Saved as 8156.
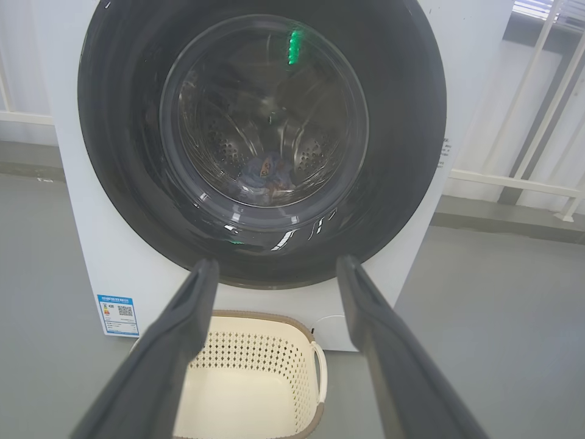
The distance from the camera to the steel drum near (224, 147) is 47 centimeters.
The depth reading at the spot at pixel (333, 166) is 46 centimeters.
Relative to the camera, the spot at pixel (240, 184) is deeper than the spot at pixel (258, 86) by 8 centimeters.
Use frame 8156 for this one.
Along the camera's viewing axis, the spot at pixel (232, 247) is 47 centimeters out.
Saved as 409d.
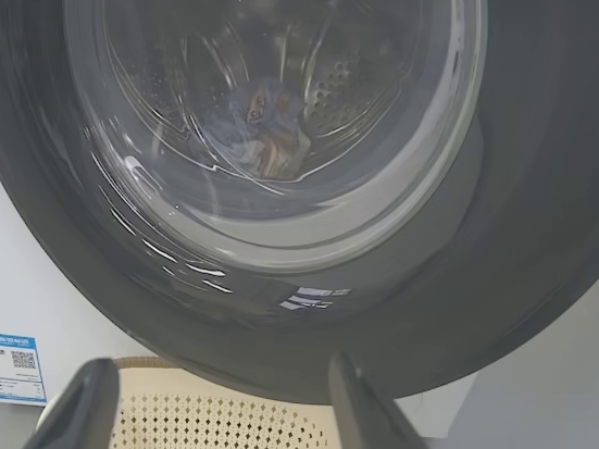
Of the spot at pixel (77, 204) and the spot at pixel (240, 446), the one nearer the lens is the spot at pixel (77, 204).
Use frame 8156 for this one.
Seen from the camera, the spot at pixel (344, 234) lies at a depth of 46 centimeters.
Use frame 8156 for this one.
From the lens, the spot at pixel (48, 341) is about 57 centimeters away.
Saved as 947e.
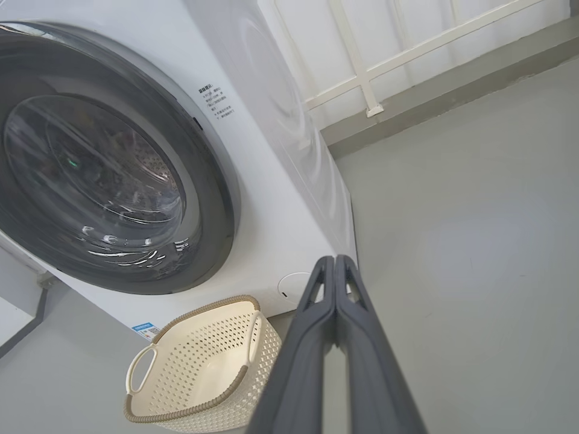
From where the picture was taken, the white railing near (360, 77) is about 106 centimeters away.
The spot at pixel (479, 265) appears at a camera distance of 52 centimeters.
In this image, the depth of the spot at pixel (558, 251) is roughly 45 centimeters.
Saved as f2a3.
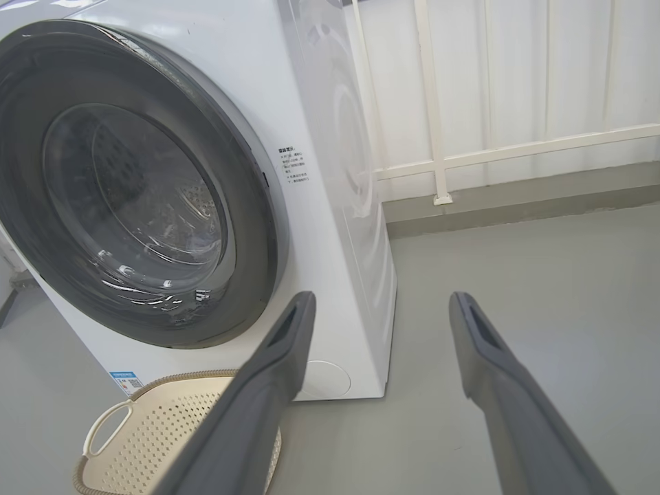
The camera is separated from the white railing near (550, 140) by 107 centimeters.
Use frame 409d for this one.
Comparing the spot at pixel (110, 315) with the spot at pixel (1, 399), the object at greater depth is the spot at pixel (1, 399).
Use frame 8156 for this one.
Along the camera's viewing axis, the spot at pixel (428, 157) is 39 centimeters out.
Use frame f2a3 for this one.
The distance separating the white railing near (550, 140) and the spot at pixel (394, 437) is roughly 108 centimeters.
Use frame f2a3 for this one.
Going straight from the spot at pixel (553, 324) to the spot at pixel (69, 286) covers 91 centimeters.
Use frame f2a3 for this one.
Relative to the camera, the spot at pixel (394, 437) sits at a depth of 55 centimeters.
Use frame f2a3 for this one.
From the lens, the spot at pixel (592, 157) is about 114 centimeters away.
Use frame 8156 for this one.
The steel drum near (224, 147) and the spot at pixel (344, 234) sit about 23 centimeters from each other.
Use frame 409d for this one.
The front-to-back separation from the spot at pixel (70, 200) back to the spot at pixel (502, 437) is 26 centimeters.
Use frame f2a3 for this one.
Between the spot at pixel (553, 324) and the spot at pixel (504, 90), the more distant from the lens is the spot at pixel (504, 90).
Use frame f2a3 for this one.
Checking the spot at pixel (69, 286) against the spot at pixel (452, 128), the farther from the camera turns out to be the spot at pixel (452, 128).
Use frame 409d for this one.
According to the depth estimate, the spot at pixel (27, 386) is 57 centimeters from the camera.
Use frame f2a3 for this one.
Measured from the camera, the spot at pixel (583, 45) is 95 centimeters away.
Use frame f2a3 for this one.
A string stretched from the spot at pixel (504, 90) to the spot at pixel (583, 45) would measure 27 centimeters.
